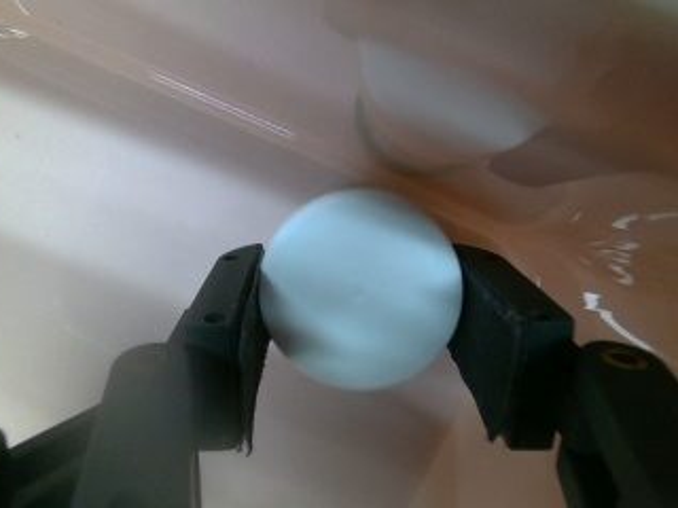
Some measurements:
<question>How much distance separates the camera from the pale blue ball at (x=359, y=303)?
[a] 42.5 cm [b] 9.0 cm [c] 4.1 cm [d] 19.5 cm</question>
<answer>b</answer>
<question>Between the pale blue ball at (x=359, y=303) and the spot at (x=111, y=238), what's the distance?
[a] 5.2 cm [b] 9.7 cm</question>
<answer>b</answer>
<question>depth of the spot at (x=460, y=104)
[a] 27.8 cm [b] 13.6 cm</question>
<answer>b</answer>
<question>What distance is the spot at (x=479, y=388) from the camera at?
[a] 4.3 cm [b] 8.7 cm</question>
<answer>b</answer>
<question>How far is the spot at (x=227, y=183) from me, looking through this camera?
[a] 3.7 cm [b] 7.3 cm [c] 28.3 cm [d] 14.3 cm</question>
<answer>d</answer>
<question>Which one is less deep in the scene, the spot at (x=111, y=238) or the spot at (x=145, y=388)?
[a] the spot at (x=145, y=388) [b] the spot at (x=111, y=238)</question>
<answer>a</answer>
